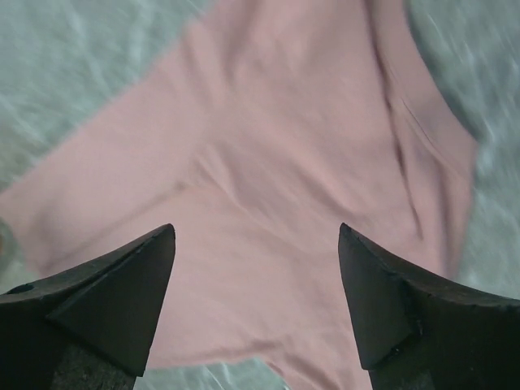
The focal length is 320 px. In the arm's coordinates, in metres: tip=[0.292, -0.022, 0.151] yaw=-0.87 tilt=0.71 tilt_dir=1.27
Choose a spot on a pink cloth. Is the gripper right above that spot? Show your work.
Pink cloth: at (295, 118)
Where the gripper would land: (333, 170)
Error right in the picture ≈ -0.036 m
Error up in the picture ≈ 0.044 m
Picture right, in the arm's axes = (cos(yaw), sin(yaw)) = (cos(-0.87), sin(-0.87)) = (0.645, -0.764)
Picture up, in the arm's axes = (-sin(yaw), cos(yaw)) = (0.764, 0.645)
Move = error right × picture right + error up × picture up = -0.036 × (0.645, -0.764) + 0.044 × (0.764, 0.645) = (0.010, 0.056) m
Goal = tip + move = (0.292, -0.022) + (0.010, 0.056) = (0.302, 0.034) m
Distance to move = √(0.010² + 0.056²) = 0.057 m
Lined up (within 0.02 m)? 0.057 ≥ 0.02, so no
